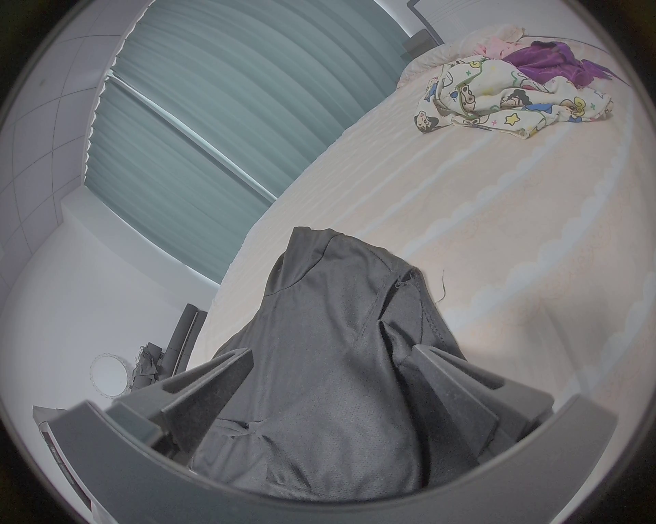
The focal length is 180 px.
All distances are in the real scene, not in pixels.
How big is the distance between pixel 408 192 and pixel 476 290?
0.503ft

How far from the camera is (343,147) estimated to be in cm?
67.9

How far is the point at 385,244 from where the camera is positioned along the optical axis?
0.189 metres

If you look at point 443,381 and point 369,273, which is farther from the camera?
point 369,273

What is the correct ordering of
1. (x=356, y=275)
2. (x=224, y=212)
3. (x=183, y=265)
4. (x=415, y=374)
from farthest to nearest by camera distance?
(x=183, y=265), (x=224, y=212), (x=356, y=275), (x=415, y=374)

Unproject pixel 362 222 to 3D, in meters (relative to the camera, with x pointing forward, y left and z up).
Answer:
(0.245, -0.050, 0.055)

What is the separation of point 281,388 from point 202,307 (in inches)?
96.39

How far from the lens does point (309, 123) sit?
44.88 inches

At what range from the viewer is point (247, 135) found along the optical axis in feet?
3.793

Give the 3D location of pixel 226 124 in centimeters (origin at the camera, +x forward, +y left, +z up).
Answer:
(107.2, 80.6, 109.5)

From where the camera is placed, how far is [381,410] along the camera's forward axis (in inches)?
3.67

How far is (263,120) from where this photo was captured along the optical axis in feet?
3.591

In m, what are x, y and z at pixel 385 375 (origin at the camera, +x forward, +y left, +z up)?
(0.106, -0.040, -0.078)

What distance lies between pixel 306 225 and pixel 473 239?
343 millimetres

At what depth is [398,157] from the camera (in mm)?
275

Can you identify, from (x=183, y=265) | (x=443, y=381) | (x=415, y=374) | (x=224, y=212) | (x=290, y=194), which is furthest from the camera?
(x=183, y=265)

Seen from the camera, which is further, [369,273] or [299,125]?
[299,125]

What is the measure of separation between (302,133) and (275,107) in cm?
28.9

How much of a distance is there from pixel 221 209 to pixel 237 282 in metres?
1.308

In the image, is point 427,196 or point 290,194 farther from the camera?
point 290,194

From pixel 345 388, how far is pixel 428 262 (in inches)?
4.87

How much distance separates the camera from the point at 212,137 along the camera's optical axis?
1118 mm

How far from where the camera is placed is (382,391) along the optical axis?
0.101 meters
